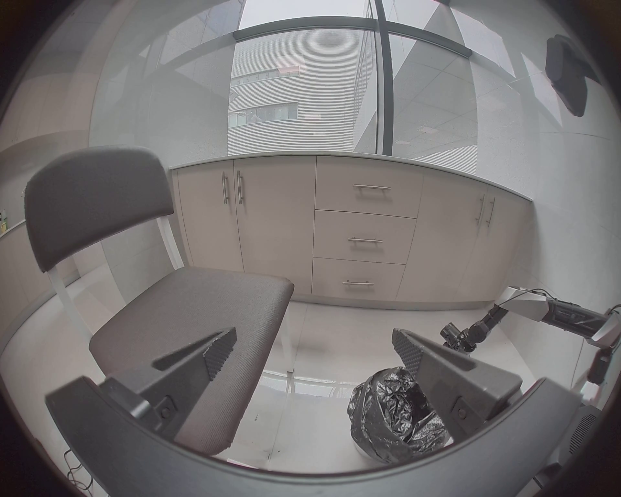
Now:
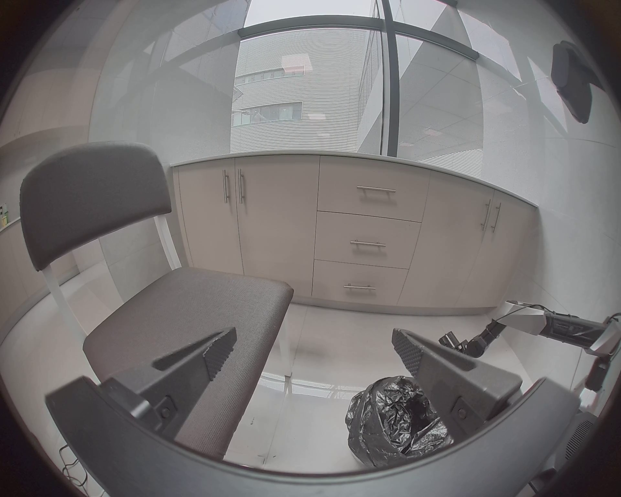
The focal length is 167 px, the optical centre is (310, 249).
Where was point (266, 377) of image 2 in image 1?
[268, 374]
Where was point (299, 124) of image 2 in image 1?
[296, 124]
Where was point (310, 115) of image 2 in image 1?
[306, 115]
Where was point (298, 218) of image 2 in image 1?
[296, 217]
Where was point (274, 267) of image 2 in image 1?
[274, 266]
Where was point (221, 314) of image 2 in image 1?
[226, 309]
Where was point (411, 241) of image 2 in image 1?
[408, 237]
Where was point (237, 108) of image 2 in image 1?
[233, 109]
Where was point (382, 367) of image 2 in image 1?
[382, 360]
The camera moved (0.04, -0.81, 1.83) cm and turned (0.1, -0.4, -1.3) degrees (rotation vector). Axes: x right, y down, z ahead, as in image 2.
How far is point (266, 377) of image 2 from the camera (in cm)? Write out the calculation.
In image 1: (268, 374)
Lens distortion: too large to triangulate
Depth ≈ 54.0 cm
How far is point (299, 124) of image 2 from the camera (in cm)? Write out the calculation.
In image 1: (296, 124)
Lens distortion: too large to triangulate
Depth ≈ 96.7 cm
